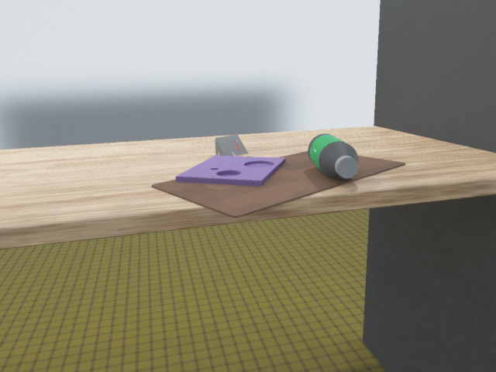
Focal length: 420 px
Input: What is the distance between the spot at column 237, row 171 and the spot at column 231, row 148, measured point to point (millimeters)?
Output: 192
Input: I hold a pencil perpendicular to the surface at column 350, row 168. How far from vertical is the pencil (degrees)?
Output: 90
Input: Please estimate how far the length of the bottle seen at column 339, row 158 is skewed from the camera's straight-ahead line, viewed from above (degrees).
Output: 3
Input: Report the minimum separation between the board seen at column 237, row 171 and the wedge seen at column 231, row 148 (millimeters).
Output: 37
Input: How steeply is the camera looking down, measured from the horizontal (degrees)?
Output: 15
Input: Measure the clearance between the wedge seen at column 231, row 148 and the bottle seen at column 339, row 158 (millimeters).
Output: 185
